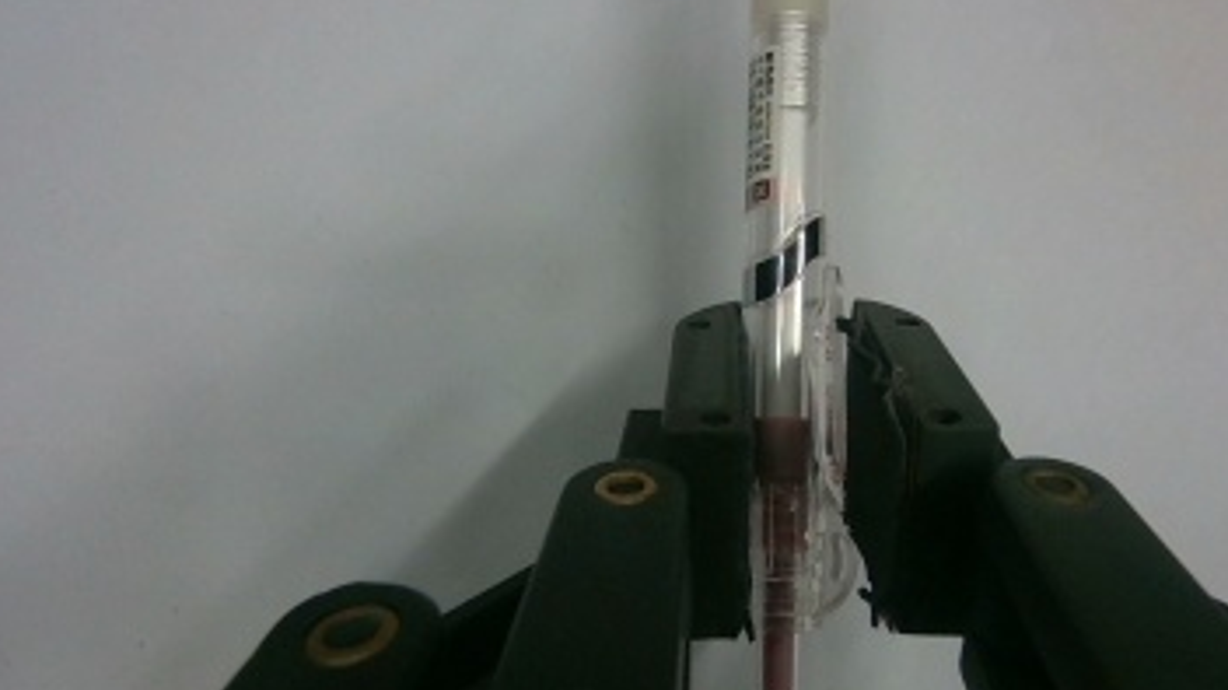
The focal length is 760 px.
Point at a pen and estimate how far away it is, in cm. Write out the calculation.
Position in the image: (802, 551)
Opposite edges: (746, 317), (837, 314)
Span in pixels = sqrt((837 - 746)^2 + (317 - 314)^2) = 91 px
Real span: about 1.1 cm
Depth = focal length * real span / span in pixels = 760 * 1.1 / 91 = 9.2 cm
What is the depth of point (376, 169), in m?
0.134
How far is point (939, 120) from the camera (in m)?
0.148
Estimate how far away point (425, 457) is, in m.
0.120
